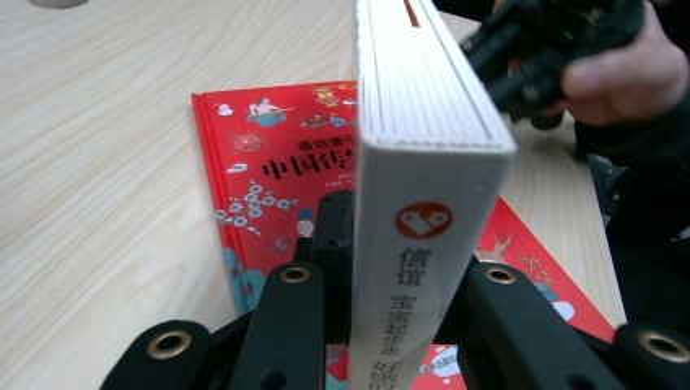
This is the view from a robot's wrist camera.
(1) Need depth of the surface at 209,122 from the camera. Tell me briefly.
Solution: The camera is 24.1 centimetres from the surface at 209,122.
(2) The surface at 270,135 is how far from the surface at 544,311? Tell me briefly.
Solution: Just about 20.7 centimetres.
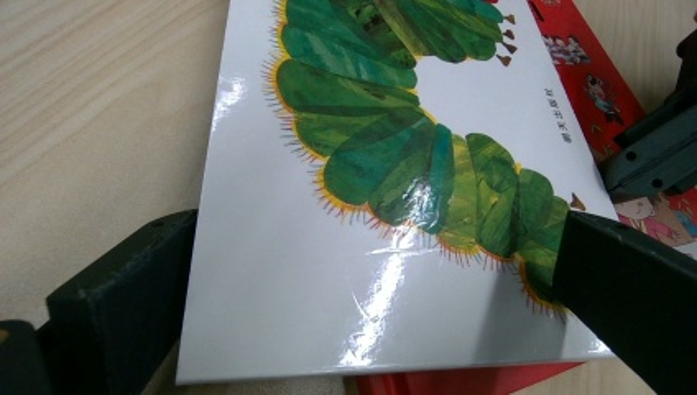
(3) Need depth of the surface at 439,344 from the camera. Tell me briefly.
Solution: The camera is 7.6 centimetres from the surface at 439,344.
(4) The surface at 466,41 is how far from the surface at 300,186? Tell me briefly.
Solution: Just about 8.9 centimetres.
